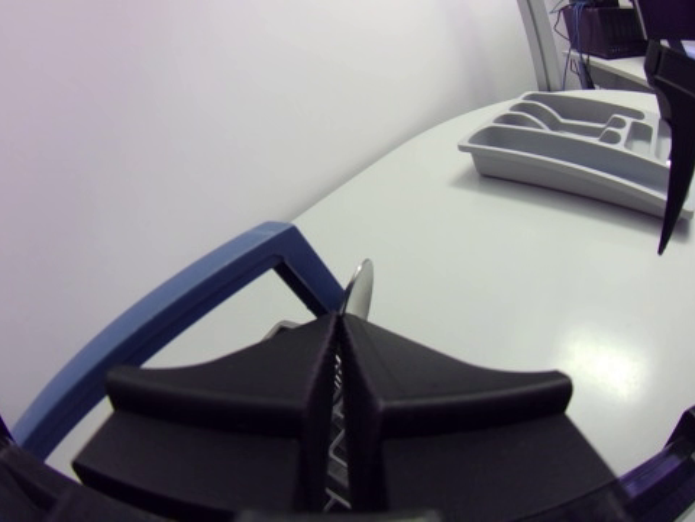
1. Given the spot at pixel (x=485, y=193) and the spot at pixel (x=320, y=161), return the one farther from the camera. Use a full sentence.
For the spot at pixel (x=485, y=193) versus the spot at pixel (x=320, y=161), the deeper object is the spot at pixel (x=320, y=161).
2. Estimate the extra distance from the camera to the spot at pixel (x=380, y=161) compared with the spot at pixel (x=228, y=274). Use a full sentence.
The range offset of the spot at pixel (x=380, y=161) beyond the spot at pixel (x=228, y=274) is 56.7 cm.
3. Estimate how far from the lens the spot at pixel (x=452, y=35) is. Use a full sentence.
The estimated depth of the spot at pixel (x=452, y=35) from the camera is 70.9 cm.
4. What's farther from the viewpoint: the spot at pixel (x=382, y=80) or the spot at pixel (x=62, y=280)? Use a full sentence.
Of the spot at pixel (x=382, y=80) and the spot at pixel (x=62, y=280), the camera is farther from the spot at pixel (x=382, y=80).
